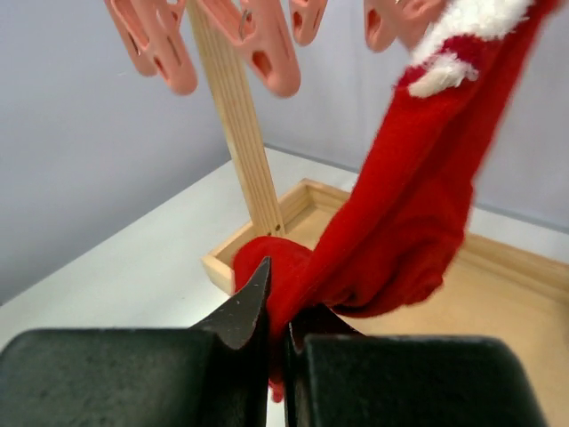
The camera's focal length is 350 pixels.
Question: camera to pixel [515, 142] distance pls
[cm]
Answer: 48.7

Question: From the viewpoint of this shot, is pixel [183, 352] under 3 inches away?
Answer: Yes.

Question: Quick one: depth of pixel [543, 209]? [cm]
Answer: 51.0

